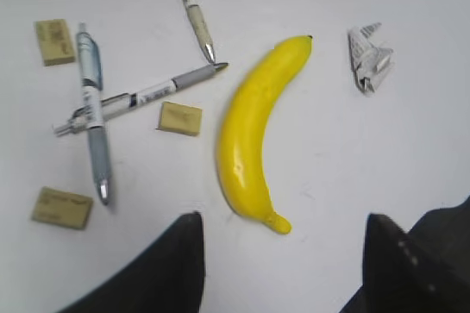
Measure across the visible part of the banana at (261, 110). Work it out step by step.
Actual span ≈ 14.6 cm
Edges: (250, 218), (268, 52)
Span in the image = √((268 - 250)² + (218 - 52)²) = 167 px
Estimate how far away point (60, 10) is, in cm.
33.7
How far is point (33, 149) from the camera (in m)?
0.30
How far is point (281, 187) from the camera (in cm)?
37.1
